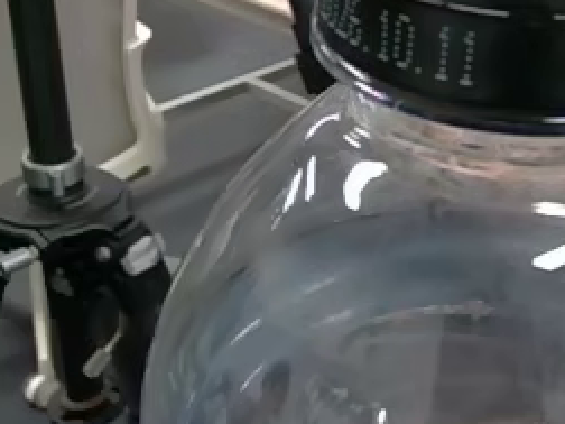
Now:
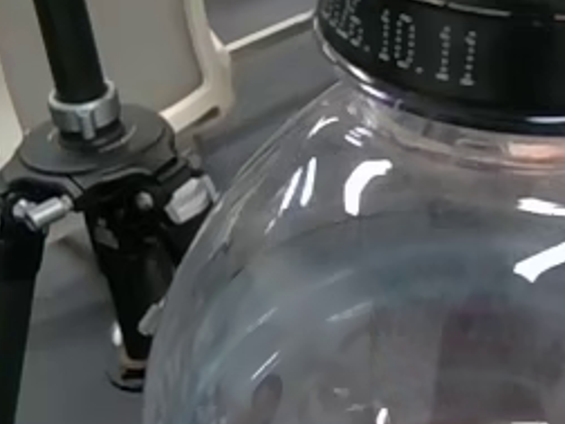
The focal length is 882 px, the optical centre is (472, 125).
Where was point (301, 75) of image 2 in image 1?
[229, 138]
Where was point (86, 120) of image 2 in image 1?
[57, 179]
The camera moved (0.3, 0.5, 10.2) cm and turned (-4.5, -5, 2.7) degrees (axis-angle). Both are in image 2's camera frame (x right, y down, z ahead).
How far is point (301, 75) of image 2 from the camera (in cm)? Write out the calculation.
Same point in image 1: (229, 138)
Lens distortion: small
Without the rotation = (229, 138) rotated by (4.5, 5, -2.7) degrees = (309, 79)
Parallax in x = 309 - 301 = 8 px, too small to triangulate
Depth by eye ~ 281.6 cm
